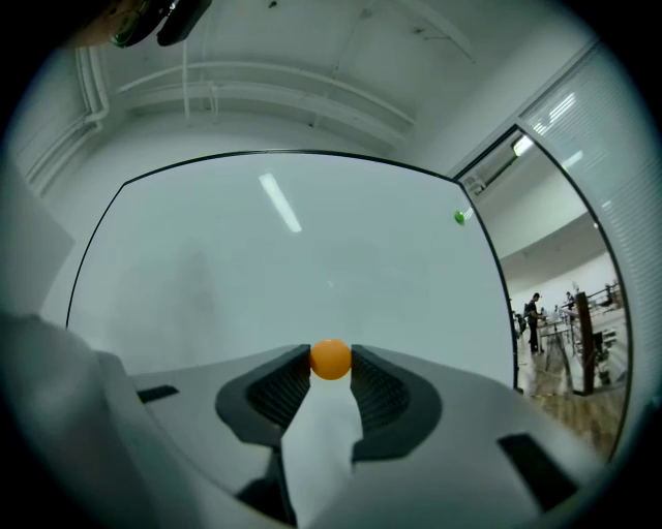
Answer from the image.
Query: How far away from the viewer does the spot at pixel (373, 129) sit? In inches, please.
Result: 57.6
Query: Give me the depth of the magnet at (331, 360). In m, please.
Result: 0.100
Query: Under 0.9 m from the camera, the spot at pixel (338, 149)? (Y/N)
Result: N
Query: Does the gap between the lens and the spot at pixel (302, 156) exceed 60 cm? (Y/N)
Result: N
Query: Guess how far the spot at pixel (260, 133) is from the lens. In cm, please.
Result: 117.8
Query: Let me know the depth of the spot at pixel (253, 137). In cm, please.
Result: 112.7
